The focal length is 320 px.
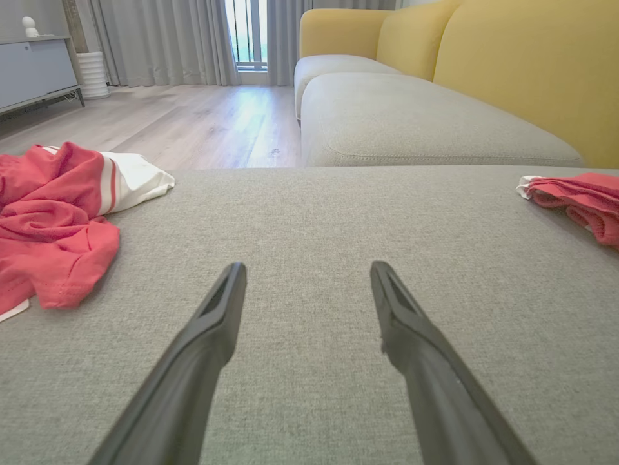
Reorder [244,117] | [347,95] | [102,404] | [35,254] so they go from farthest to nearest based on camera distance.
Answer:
[244,117] → [347,95] → [35,254] → [102,404]

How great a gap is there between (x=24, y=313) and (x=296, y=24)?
145.49 inches

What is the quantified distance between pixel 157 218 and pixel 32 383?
0.535 feet

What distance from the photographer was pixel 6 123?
6.751ft

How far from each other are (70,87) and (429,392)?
122.88 inches

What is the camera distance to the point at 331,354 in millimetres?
170

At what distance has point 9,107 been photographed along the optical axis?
178.4 cm

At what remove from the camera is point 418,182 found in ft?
1.193

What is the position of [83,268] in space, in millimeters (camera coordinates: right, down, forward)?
(-146, 23, 198)

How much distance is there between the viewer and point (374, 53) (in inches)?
99.27

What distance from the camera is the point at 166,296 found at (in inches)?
7.99

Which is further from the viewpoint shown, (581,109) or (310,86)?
(310,86)

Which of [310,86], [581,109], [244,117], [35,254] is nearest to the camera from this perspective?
[35,254]

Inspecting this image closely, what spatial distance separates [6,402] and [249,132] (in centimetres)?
192.8

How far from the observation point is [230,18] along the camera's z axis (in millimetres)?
3277

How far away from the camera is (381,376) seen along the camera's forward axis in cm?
16.0

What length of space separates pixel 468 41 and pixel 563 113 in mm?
643

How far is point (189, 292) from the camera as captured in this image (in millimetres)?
206

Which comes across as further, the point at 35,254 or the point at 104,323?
the point at 35,254

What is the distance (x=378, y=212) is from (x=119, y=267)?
21.8cm

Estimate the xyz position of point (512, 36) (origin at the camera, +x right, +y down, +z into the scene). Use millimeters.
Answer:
(609, -587, 941)

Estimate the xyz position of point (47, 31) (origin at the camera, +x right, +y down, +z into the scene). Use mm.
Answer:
(-2148, -1649, 2509)

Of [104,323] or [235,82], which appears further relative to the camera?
[235,82]
